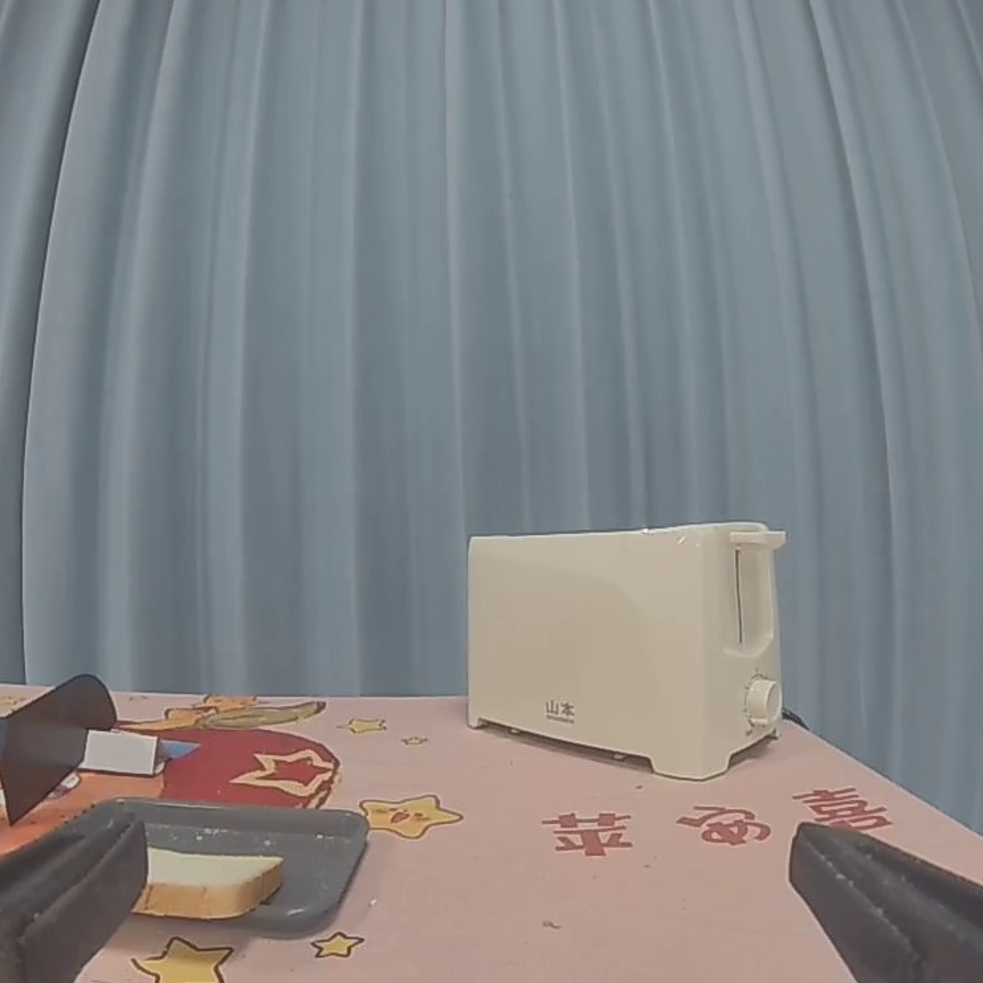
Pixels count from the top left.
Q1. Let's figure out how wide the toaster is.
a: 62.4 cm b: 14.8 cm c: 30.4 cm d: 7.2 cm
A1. b

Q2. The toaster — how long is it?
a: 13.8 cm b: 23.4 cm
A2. b

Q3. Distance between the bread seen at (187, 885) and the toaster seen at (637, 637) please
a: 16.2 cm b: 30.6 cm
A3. b

